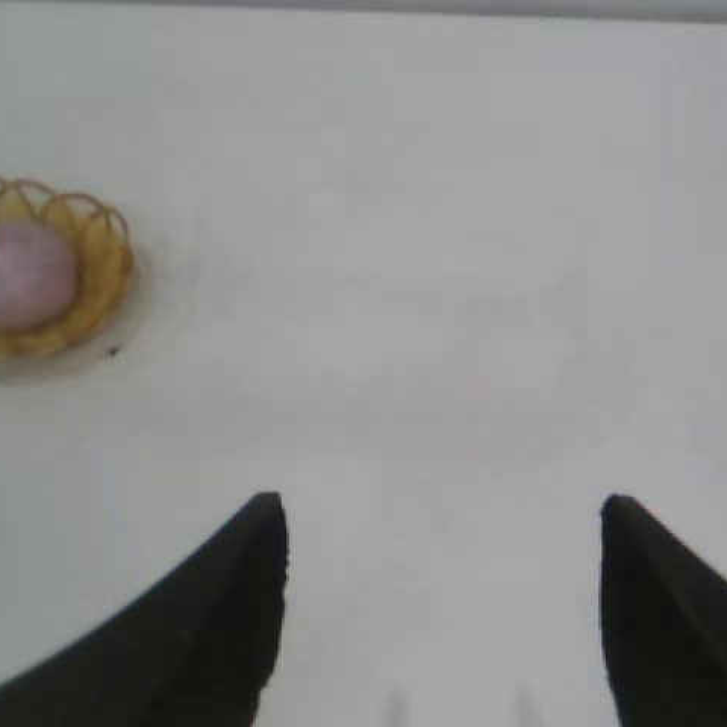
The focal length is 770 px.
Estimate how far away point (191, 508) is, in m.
0.416
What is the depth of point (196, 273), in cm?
49.7
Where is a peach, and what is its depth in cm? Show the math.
Position in the image: (17, 276)
Edge pixels: (18, 221), (18, 329)
Span in the image = 329 - 221 = 108 px
Real span ≈ 6.3 cm
Depth = focal length · real span / span in the image = 770 · 6.3 / 108 = 44.9 cm
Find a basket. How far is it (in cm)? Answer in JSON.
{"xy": [103, 280], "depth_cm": 46.6}
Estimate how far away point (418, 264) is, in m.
0.499
